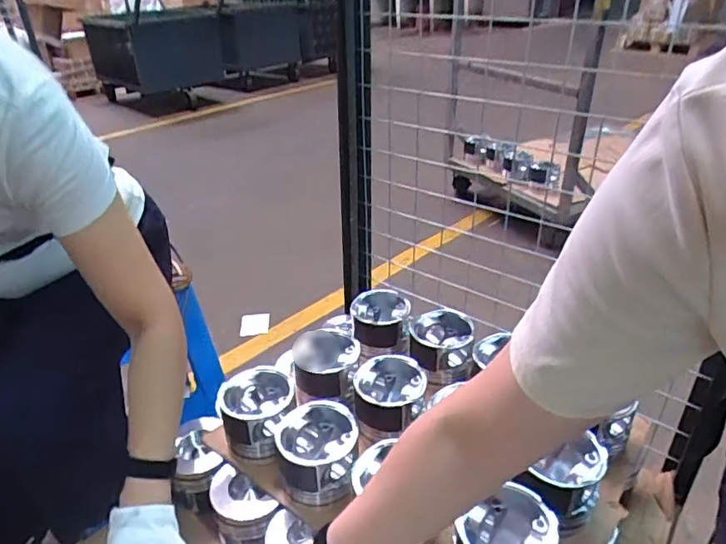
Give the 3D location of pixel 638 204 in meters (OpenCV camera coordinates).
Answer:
(0.129, -0.032, 0.245)

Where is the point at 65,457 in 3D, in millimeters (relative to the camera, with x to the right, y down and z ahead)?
(-399, 249, 700)

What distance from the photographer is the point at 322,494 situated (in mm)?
699

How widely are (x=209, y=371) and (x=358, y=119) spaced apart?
57.3 centimetres

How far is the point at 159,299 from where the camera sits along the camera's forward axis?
666mm

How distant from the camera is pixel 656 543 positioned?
75.0cm

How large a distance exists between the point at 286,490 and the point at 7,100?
57.4 cm

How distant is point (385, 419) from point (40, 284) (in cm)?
52.0

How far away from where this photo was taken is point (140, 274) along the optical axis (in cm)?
64.0

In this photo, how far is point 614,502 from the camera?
705mm

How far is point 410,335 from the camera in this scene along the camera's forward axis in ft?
3.007

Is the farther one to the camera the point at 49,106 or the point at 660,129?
the point at 49,106

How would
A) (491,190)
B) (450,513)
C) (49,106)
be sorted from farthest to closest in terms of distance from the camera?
(491,190) → (49,106) → (450,513)

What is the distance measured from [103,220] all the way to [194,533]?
51.3 cm

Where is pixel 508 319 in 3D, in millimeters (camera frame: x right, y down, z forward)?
(267, 88, 959)

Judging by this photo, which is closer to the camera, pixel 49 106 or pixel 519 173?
pixel 49 106

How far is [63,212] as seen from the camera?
1.791ft

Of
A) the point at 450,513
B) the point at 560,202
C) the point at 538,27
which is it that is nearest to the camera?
the point at 450,513

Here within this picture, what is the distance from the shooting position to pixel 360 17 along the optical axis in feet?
2.522

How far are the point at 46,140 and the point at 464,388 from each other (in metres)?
0.455

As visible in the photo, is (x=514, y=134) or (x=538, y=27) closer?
(x=538, y=27)

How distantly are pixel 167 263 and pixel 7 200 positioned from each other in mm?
374

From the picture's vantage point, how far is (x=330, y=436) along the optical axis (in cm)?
76.6
